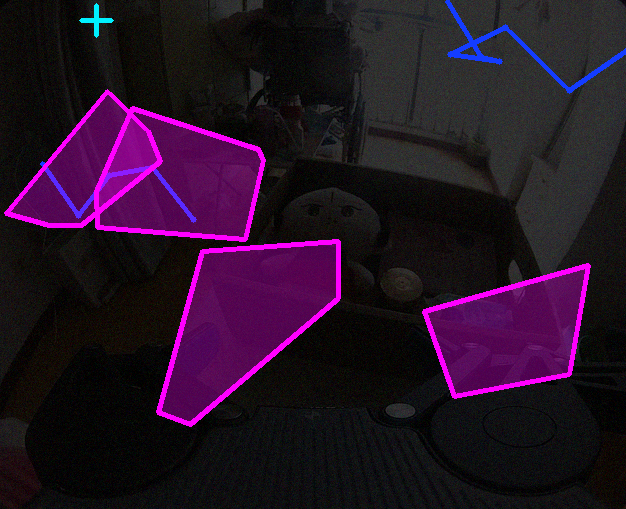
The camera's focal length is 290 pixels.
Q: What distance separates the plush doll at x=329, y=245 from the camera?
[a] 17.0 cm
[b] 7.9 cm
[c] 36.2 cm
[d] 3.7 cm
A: c
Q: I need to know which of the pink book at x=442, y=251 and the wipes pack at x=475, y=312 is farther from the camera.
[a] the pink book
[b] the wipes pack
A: a
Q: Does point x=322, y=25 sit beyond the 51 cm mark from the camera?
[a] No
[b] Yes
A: b
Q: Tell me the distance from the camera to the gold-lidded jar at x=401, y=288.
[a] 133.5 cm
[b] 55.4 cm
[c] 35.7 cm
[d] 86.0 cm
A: c
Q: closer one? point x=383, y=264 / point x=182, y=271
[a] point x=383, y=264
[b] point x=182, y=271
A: a
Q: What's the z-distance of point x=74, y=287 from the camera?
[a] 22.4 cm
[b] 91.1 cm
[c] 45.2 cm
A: b
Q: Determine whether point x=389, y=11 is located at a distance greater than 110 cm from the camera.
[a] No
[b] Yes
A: b
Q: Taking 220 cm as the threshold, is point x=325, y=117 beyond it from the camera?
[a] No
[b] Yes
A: a
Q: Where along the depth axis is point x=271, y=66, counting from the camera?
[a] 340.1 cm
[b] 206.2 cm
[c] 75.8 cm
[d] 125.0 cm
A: d
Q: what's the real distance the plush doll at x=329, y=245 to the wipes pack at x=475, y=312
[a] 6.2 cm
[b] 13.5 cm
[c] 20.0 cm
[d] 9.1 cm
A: c
